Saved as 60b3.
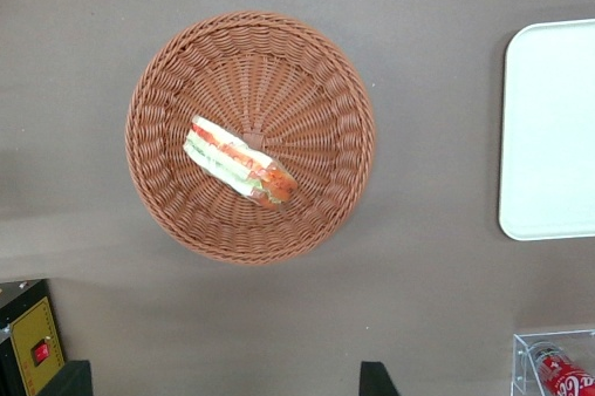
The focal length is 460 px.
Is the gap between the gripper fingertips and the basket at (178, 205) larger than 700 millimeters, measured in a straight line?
no
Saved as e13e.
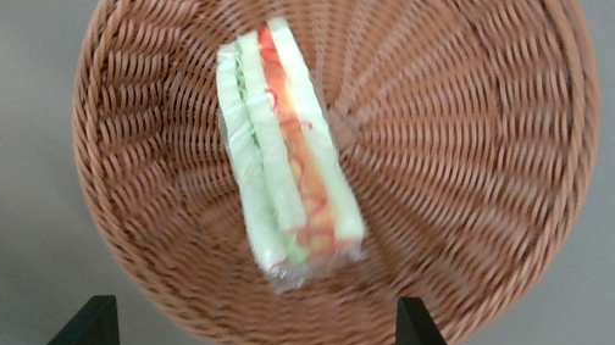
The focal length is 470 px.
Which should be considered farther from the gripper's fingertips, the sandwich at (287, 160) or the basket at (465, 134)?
the basket
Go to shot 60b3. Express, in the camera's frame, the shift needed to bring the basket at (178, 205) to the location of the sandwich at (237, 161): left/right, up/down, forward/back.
right 80 millimeters, up 43 millimeters, back 99 millimeters
